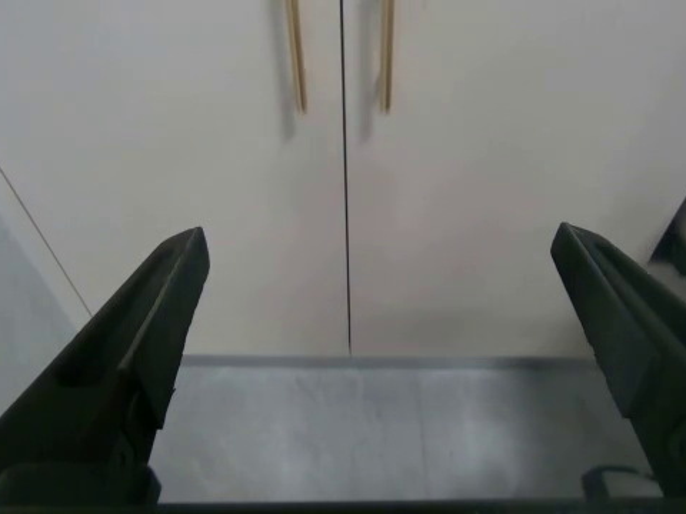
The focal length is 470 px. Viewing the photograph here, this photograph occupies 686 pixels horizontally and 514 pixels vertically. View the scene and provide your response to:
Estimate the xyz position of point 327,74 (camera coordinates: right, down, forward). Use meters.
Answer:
(-0.015, -0.177, 0.460)

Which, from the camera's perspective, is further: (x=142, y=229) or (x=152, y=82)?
(x=142, y=229)

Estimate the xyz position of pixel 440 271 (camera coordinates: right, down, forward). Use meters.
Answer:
(0.136, 0.021, 0.653)

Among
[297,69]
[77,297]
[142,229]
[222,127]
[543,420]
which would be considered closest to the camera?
[297,69]

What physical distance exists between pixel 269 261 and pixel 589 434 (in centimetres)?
63.1

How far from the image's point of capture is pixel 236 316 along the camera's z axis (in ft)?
2.370

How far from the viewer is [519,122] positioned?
494mm

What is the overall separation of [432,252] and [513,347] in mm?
273

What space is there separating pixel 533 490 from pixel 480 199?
1.625 feet

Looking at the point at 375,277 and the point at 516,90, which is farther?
the point at 375,277

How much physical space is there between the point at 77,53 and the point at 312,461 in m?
0.661

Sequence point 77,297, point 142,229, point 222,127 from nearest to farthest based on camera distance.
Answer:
point 222,127 < point 142,229 < point 77,297

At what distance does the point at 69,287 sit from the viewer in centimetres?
67.2

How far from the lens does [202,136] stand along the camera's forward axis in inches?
19.95

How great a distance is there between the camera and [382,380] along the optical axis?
893 millimetres

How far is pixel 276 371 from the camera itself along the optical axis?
90.5 centimetres

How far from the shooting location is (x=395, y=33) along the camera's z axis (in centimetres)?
43.2

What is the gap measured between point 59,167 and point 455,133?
1.446 ft

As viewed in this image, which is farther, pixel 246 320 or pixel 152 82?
pixel 246 320

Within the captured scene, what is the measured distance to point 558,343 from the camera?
76.6 cm

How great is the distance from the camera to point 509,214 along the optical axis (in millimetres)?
582

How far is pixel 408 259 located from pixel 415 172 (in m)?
0.139

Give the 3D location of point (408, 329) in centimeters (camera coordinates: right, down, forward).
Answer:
(10.3, 11.4, 74.4)
